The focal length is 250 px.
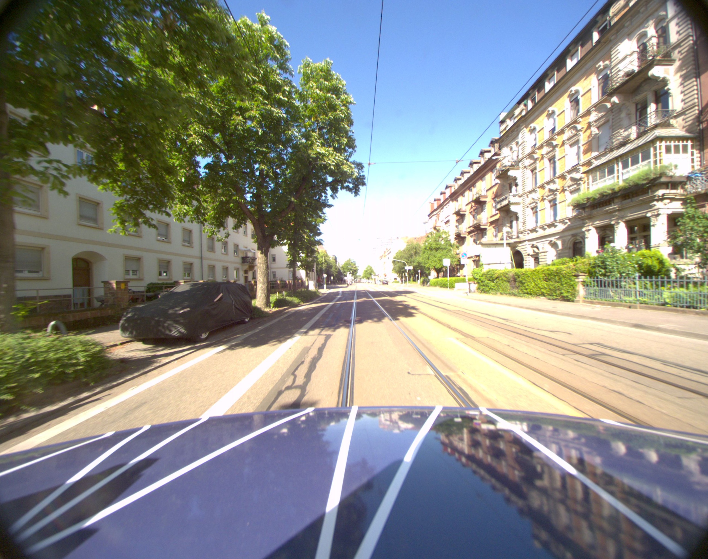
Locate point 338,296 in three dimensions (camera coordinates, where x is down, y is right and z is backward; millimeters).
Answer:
(1427, -1661, -24550)

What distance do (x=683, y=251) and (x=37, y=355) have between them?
57.7 feet

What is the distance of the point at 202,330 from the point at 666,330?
12893 millimetres

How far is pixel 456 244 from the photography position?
125ft

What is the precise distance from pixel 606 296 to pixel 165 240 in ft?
94.6

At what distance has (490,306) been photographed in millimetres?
14697

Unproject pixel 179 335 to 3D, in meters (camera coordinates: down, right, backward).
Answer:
(1.32, -4.38, -6.20)

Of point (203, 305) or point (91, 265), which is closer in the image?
point (203, 305)

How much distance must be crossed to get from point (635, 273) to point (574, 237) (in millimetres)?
8587

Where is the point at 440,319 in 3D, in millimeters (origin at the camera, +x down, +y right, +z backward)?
(1481, 3377, -9842)

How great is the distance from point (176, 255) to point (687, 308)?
29.0 meters

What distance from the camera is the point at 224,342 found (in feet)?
24.6

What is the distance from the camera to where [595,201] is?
14.9m

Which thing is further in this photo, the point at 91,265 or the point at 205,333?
the point at 91,265

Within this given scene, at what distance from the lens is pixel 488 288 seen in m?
20.6

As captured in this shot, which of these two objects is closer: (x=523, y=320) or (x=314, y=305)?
(x=523, y=320)

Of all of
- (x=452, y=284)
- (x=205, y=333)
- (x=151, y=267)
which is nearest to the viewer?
(x=205, y=333)

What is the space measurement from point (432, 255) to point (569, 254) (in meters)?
20.0

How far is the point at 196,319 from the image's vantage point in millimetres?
6672

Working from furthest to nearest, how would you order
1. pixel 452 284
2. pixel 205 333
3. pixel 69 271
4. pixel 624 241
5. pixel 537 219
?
pixel 452 284
pixel 537 219
pixel 624 241
pixel 69 271
pixel 205 333

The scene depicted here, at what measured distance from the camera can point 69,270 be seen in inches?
515

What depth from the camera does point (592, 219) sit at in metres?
15.7

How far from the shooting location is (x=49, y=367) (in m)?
3.70
